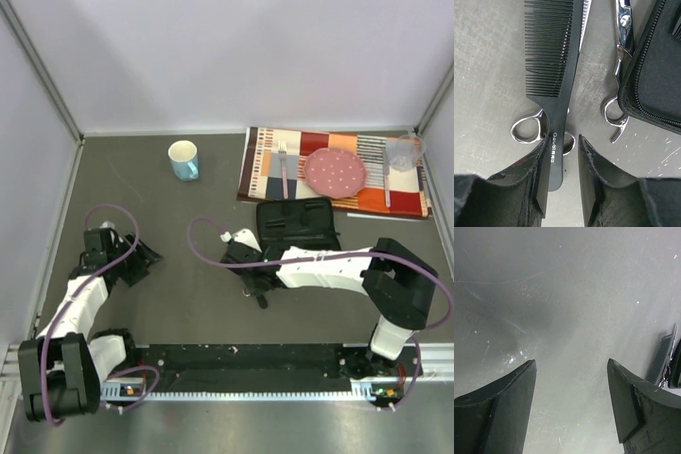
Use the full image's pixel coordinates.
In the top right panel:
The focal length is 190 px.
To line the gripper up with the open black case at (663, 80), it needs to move 7.1 cm to the right.
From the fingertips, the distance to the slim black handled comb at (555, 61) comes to 6.1 cm.
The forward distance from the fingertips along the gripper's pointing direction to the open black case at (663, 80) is 2.3 cm.
